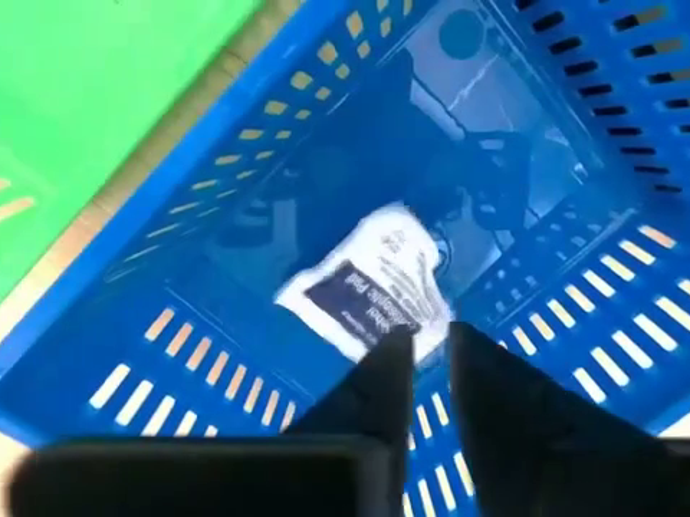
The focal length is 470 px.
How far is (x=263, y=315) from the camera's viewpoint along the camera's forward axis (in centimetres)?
14.9

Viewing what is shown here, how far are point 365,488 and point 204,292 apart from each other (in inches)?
4.66

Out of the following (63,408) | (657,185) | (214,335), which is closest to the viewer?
(63,408)

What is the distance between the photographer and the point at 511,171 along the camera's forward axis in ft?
0.43

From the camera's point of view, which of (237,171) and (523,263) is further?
(523,263)

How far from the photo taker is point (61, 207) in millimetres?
79

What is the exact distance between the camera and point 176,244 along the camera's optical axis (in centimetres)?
12.5

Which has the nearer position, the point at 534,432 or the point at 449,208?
the point at 534,432

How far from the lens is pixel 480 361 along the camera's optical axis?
8.0 centimetres

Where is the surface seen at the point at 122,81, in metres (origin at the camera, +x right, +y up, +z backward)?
(-0.057, 0.046, -0.125)

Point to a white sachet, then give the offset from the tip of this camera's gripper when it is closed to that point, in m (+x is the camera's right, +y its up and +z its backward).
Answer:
(374, 289), offset (-0.010, 0.010, -0.031)

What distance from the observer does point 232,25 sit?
0.229ft

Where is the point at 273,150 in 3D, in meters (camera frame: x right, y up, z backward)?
(-0.018, 0.028, -0.121)

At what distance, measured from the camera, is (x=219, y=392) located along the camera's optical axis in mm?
136

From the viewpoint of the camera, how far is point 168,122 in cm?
12.9

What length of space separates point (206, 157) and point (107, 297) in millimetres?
50

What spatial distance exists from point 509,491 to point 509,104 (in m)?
0.10

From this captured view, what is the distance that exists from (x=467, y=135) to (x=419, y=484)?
101 millimetres
